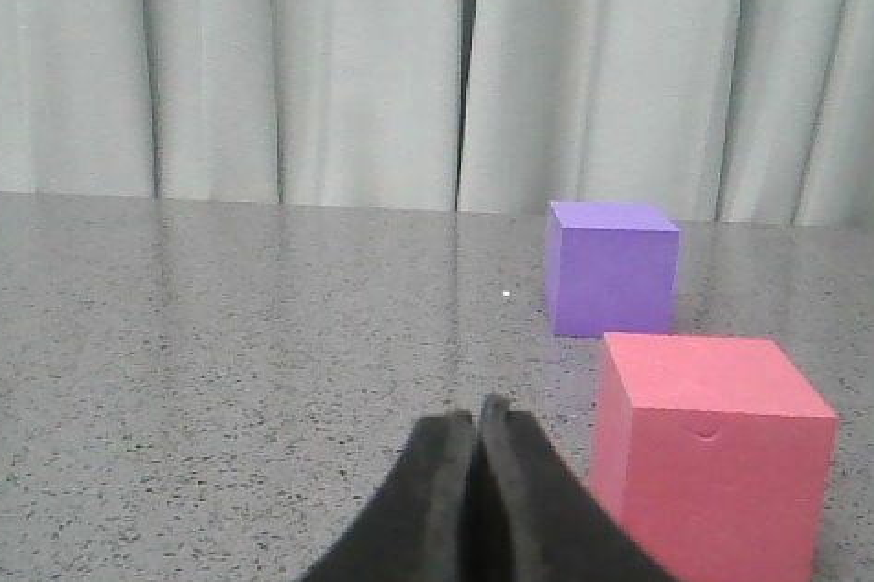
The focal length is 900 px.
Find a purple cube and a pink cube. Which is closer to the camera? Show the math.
Purple cube: pixel (608, 250), depth ≈ 46.1 cm
Pink cube: pixel (715, 434), depth ≈ 26.1 cm
Depths: 26.1 < 46.1
Answer: pink cube
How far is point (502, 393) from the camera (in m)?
0.404
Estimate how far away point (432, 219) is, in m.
0.708
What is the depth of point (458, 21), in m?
0.686
